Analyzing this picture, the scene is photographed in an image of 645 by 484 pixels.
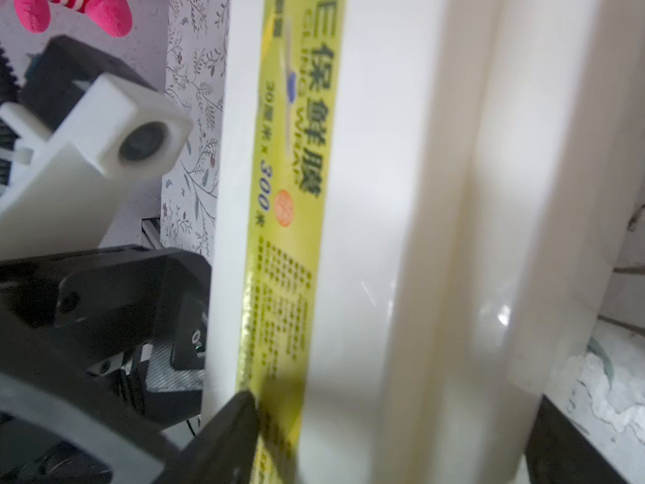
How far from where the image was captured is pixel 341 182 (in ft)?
0.221

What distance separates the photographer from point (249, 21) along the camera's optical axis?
0.293 ft

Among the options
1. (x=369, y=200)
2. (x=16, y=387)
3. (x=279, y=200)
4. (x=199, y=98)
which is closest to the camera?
(x=369, y=200)

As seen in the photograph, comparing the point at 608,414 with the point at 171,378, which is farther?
the point at 171,378

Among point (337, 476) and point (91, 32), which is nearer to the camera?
point (337, 476)

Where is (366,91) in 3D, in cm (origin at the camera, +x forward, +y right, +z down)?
(5.8, 0.8, -2.3)

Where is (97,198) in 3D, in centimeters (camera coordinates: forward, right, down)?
(16.0, -8.6, -1.7)

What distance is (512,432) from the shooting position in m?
0.073

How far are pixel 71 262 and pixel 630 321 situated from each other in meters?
0.203

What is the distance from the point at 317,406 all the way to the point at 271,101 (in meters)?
0.063

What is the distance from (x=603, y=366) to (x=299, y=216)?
0.113 metres

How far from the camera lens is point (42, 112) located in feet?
0.496

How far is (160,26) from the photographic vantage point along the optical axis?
50.1cm

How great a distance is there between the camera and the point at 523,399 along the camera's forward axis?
7.2 centimetres

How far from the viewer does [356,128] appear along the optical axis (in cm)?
6.1

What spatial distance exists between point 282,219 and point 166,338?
12.9 centimetres

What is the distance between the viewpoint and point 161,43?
1.681 ft

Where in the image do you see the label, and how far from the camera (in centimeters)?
(302, 128), 7.4 centimeters
